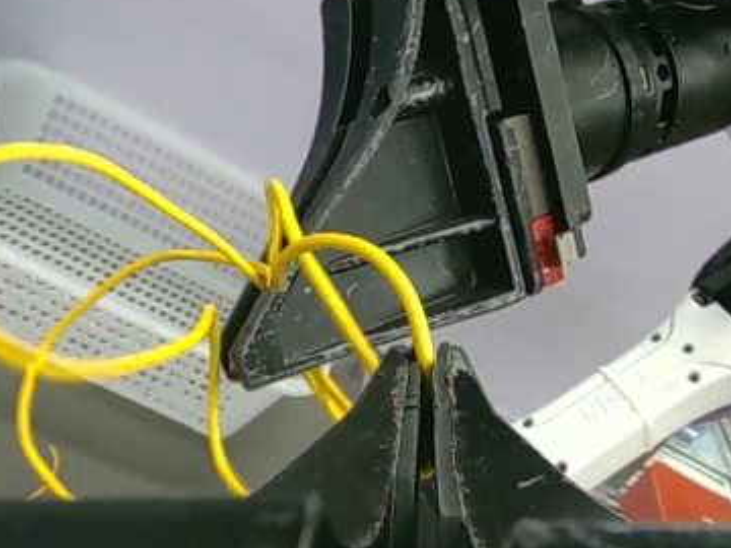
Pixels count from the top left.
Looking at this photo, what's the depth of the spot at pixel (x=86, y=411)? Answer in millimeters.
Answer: 584 mm
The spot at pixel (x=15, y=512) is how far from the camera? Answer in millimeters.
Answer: 36 mm
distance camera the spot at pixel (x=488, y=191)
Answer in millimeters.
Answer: 214 mm
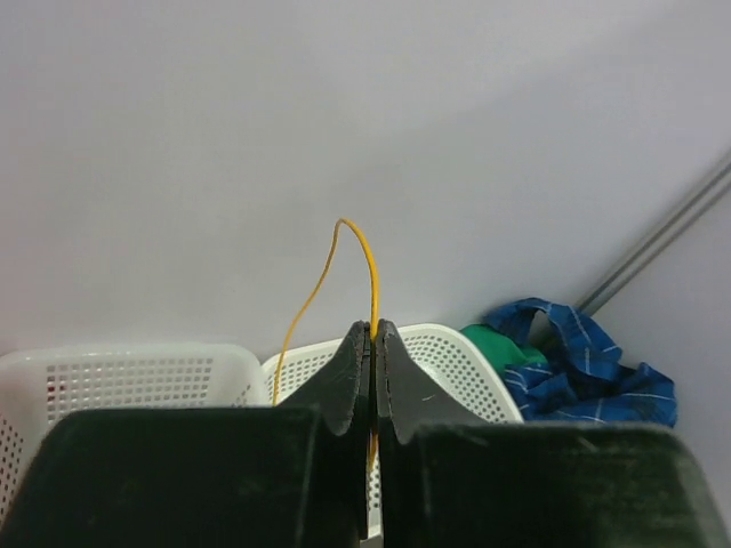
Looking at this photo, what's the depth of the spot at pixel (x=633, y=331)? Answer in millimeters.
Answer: 776 mm
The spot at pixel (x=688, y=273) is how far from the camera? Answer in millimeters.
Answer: 707 mm
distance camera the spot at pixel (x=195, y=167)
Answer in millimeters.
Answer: 363 mm
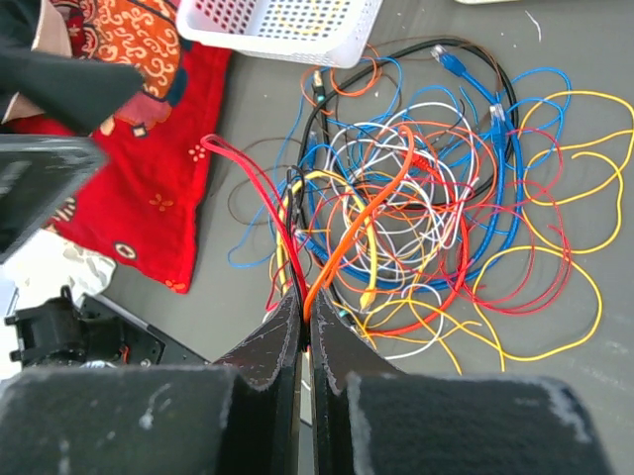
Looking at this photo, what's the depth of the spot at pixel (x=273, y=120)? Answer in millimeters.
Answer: 541 mm
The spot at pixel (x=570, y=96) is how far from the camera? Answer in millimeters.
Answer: 383 mm
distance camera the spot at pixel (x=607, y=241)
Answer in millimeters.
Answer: 349 mm
